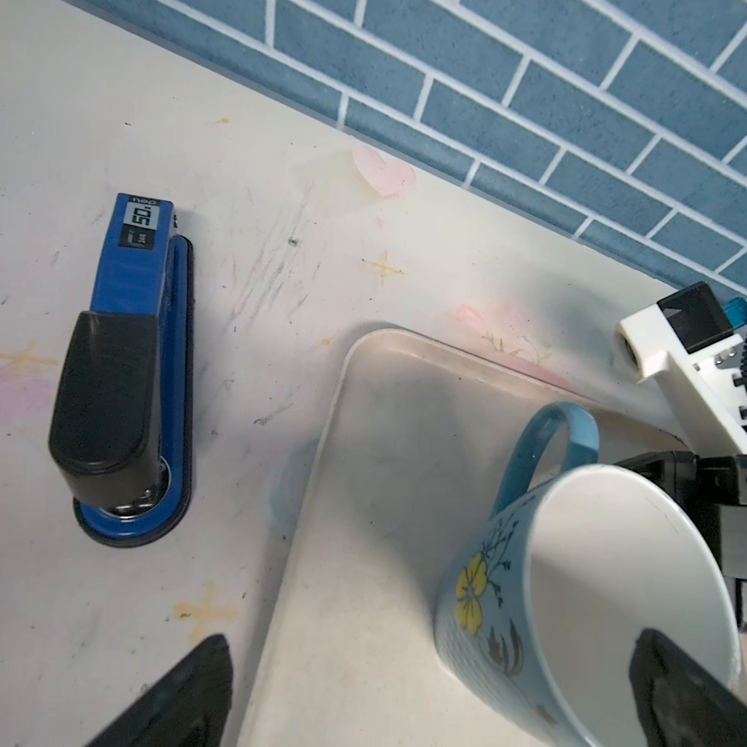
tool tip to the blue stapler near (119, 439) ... 4.7 inches
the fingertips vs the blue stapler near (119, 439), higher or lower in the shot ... lower
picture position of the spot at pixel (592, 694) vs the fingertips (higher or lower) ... lower
